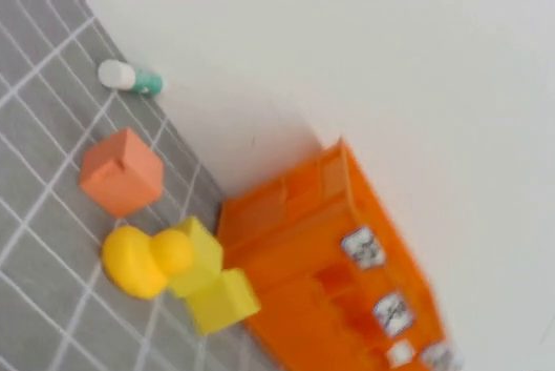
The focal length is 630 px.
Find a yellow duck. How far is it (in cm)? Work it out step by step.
Pixel: (141, 262)
Opposite edges: (113, 282), (174, 229)
Size in pixels = sqrt((174 - 113)**2 + (282 - 229)**2) = 81 px
Physical size ~ 5.2 cm
Distance from the camera = focal length * physical size / size in pixels = 630 * 5.2 / 81 = 40.4 cm
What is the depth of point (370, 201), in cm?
62.1
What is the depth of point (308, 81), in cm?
56.6
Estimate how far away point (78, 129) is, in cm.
43.3
